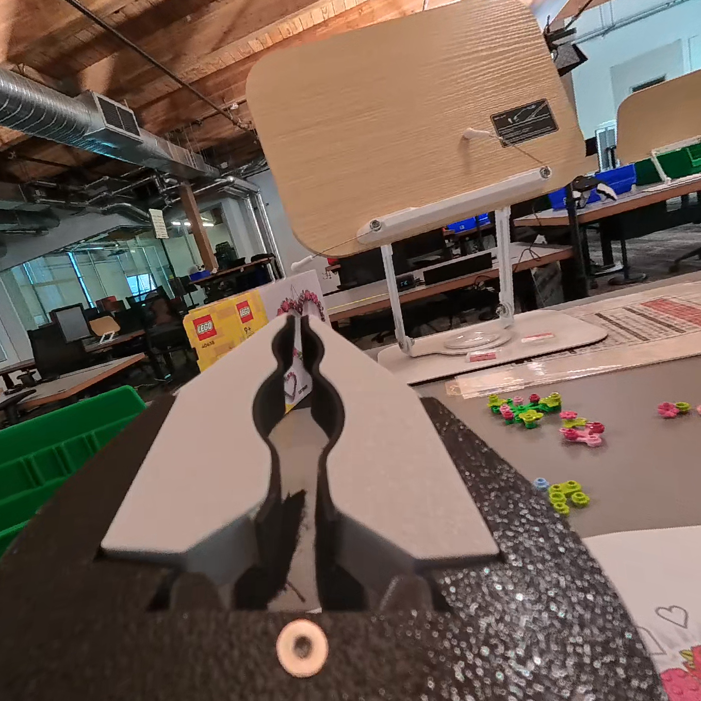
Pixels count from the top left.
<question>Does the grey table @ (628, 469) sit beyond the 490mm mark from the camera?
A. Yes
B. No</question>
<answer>B. No</answer>
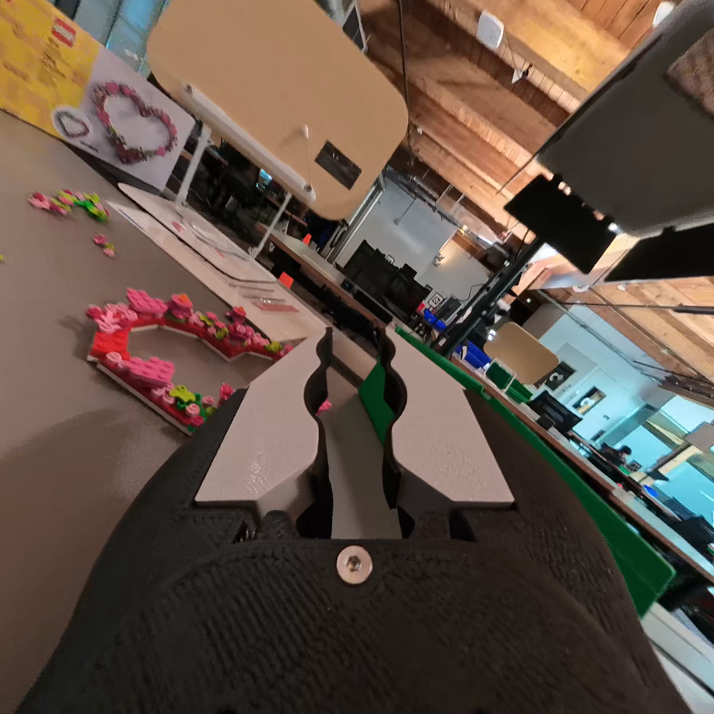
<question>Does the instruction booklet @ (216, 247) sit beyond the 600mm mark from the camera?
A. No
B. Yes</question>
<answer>A. No</answer>
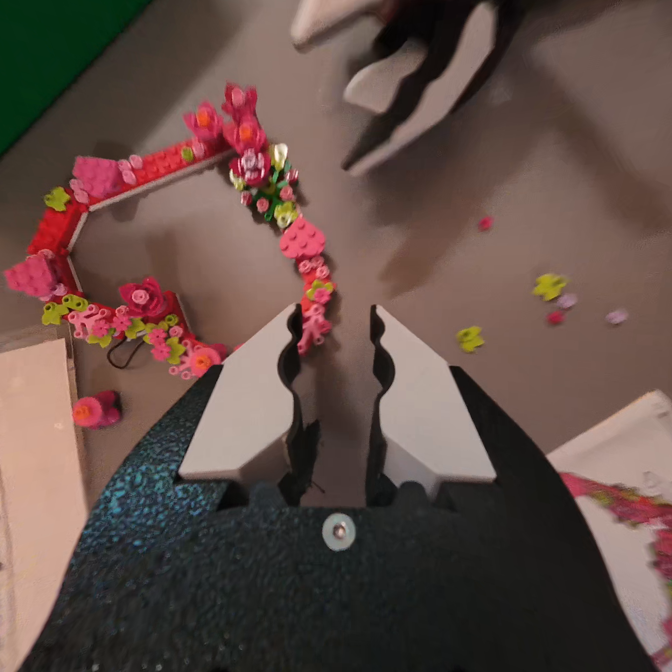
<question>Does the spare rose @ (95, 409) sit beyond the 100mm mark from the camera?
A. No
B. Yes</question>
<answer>B. Yes</answer>
